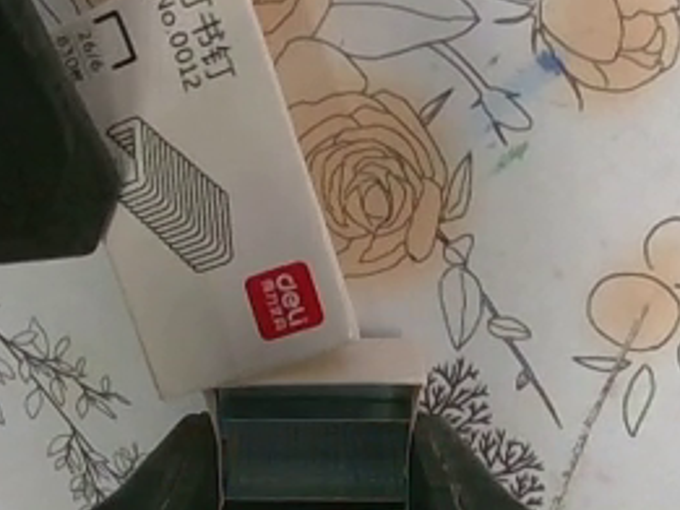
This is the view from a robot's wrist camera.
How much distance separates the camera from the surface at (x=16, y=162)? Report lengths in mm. about 114 millimetres
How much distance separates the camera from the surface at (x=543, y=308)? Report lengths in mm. about 145 millimetres
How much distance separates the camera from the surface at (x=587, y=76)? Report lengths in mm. about 137 millimetres
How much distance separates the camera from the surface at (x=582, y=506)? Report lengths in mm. about 151 millimetres
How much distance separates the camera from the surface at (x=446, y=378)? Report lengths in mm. about 150 millimetres
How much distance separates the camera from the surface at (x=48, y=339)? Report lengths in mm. about 161 millimetres
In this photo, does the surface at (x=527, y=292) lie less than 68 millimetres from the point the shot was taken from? nope
